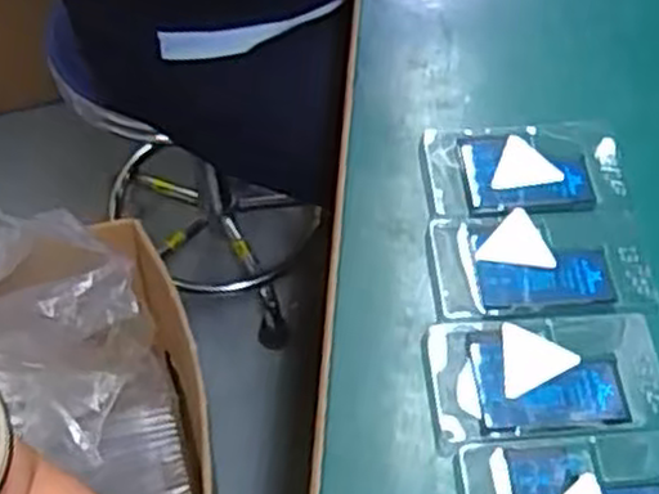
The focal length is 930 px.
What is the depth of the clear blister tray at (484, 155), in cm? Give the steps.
Opposite edges: (423, 175), (621, 166)
Actual size ≈ 12.7 cm
Size in pixels = √((621 - 423)² + (175 - 166)²) = 198 px
Depth = focal length × actual size / size in pixels = 930 × 12.7 / 198 = 59.7 cm
